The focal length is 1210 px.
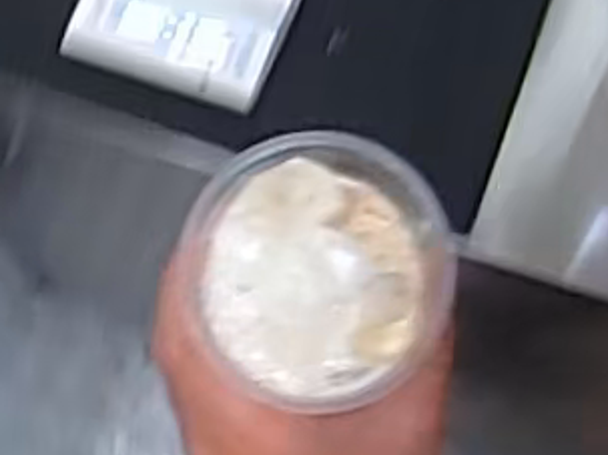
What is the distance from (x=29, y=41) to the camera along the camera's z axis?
86.9 centimetres

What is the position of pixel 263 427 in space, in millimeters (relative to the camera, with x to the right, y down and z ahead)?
(-13, 66, 397)

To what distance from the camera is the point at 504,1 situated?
84.4 cm

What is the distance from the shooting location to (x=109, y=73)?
0.80 meters

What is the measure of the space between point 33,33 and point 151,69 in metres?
0.13

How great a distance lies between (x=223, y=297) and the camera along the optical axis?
417 millimetres

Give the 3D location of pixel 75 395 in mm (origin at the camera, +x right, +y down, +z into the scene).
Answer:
(-287, 211, 1531)

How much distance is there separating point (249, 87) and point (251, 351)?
1.295 ft

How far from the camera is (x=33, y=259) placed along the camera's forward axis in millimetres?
1438

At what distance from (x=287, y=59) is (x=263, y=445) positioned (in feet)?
1.51

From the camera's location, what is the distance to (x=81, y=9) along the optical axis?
78.9 cm

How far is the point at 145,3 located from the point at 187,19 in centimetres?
3.0

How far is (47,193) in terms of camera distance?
1.36 m

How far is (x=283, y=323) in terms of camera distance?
0.42m

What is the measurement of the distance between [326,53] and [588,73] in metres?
0.19

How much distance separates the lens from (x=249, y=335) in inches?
16.28

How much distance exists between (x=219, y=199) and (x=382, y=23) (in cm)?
43.9

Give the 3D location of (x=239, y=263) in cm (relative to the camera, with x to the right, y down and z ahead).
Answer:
(-2.2, 1.3, 42.2)
